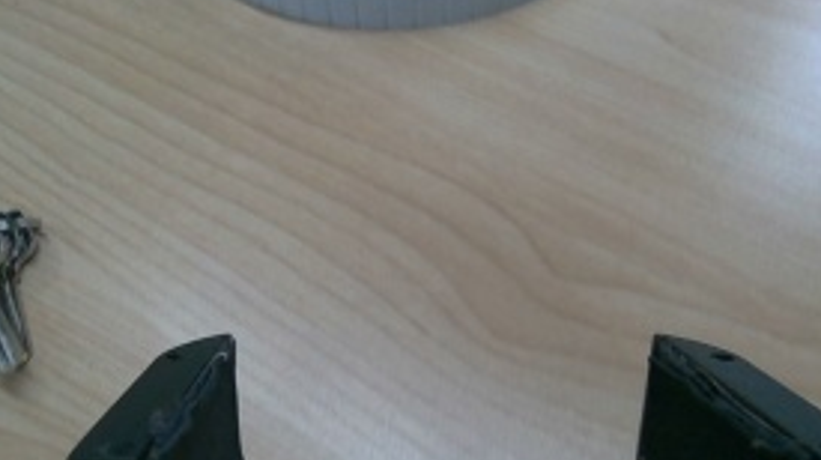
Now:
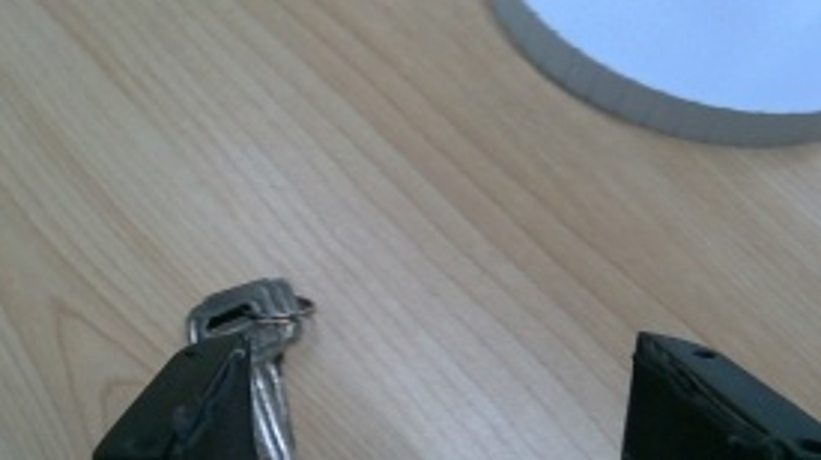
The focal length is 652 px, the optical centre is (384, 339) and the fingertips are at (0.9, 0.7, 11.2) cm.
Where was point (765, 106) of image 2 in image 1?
out of view
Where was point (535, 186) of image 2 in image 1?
[262, 92]
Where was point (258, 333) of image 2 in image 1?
out of view
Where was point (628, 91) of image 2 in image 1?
out of view
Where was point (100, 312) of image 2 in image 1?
out of view
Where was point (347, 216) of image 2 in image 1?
[83, 153]
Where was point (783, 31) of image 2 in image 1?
out of view
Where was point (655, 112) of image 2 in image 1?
[360, 10]
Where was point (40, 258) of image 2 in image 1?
out of view
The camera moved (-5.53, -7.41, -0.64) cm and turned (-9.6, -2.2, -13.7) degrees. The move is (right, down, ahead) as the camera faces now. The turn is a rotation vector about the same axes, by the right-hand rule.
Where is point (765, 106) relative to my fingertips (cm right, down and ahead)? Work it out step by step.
In image 1: out of view, so can't triangulate
Depth by eye ≈ 20.0 cm
Right of the camera ≈ 11.8 cm
Down from the camera ≈ -7.3 cm
From the fingertips = (right, down, depth) - fingertips = (11.8, -7.3, 20.0) - (0.9, 0.7, 11.2) = (10.9, -8.0, 8.8) cm
Between the fingers? no
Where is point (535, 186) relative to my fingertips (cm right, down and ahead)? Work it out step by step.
In image 1: (262, 92)
Lens distortion: small
Without the rotation = (262, 92) rotated by (9.6, 2.2, 13.7) degrees = (359, -62)
Disparity in y = -62 - 186 = -248 px
Pixels from centre = -62 - 339 = -401 px
Depth = (focal length * move down - pixels from centre * move ahead) / disparity = (652 * (-7.41) - (-401) * (-0.64)) / (-248) = (-4831.32 - 256.64) / (-248) = -5087.96 / (-248) = 20.5 cm
Right of the camera = (x - centre x) * depth / focal length = (535 - 384) * 20.5 / 652 = 4.7 cm
Down from the camera = (y - centre y) * depth / focal length = (186 - 339) * 20.5 / 652 = -4.8 cm
From the fingertips = (right, down, depth) - fingertips = (4.7, -4.8, 20.5) - (0.9, 0.7, 11.2) = (3.8, -5.5, 9.3) cm
Between the fingers? no
